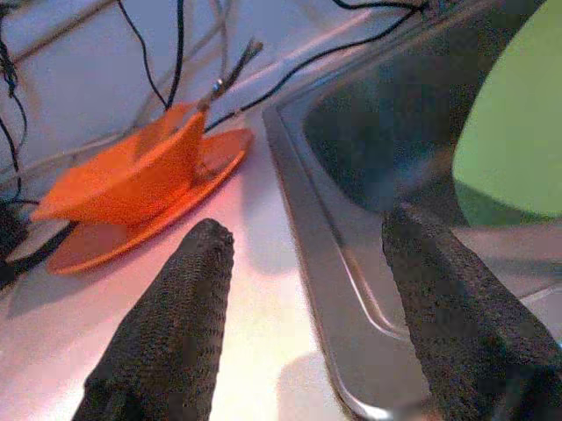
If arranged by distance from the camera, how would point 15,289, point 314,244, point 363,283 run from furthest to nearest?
point 15,289
point 314,244
point 363,283

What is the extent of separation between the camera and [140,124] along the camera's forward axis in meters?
0.49

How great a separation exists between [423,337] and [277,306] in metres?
0.09

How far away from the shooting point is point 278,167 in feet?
0.97

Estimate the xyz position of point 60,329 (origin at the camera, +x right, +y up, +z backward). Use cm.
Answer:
(-16.4, -8.5, -25.8)

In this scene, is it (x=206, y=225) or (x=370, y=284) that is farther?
(x=370, y=284)

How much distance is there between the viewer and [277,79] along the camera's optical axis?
490 millimetres

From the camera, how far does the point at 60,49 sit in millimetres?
438

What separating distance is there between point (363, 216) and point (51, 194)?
0.32 m

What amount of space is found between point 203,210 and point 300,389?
0.20 meters

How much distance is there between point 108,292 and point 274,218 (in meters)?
0.14

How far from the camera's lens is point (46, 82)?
1.503 ft

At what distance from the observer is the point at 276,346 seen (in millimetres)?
149

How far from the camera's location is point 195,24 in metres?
0.44

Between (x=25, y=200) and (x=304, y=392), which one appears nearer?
(x=304, y=392)

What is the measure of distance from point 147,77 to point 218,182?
0.24 meters

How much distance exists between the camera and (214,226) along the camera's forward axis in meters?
0.10

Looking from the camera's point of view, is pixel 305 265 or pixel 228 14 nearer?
pixel 305 265

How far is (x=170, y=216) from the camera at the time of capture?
0.989ft

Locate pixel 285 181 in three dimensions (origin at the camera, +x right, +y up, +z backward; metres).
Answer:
(0.002, 0.024, -0.269)

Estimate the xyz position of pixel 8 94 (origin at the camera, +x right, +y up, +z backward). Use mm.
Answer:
(-355, 155, -452)

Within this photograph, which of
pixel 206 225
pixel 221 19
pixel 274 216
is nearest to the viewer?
pixel 206 225

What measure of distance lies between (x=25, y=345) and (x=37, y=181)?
34.1cm
